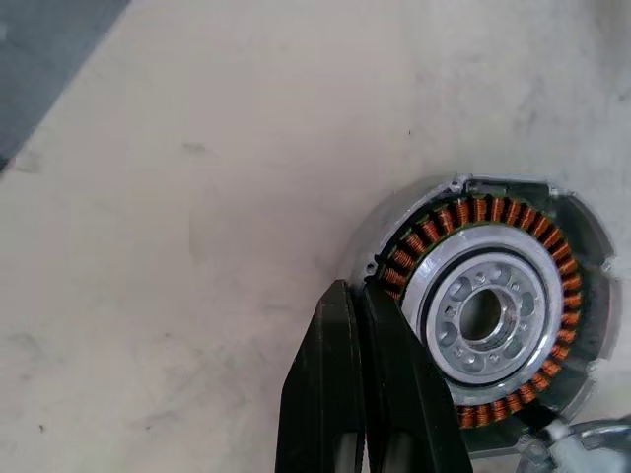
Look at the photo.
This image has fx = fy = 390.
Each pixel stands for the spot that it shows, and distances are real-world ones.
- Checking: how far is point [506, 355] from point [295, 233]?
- about 0.068 m
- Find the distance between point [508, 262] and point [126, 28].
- about 0.115 m
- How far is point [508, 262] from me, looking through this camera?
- about 0.102 m
